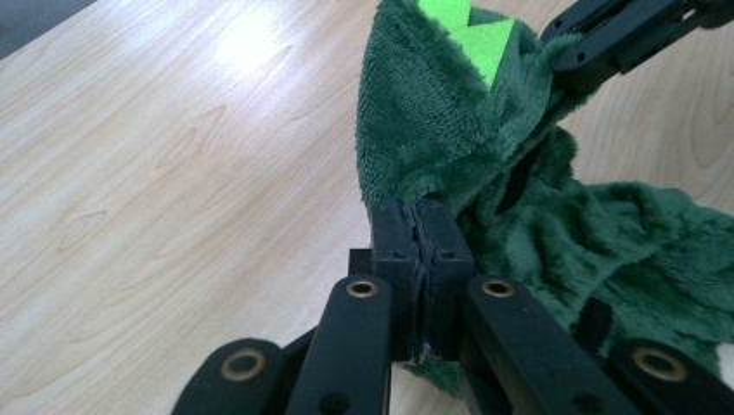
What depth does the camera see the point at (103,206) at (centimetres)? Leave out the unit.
22.2

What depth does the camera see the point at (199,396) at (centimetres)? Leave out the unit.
5.0

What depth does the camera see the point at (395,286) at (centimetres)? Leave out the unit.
7.7

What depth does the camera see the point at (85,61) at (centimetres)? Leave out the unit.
28.7

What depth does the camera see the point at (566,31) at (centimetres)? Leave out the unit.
13.6

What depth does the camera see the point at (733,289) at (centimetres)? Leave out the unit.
14.9

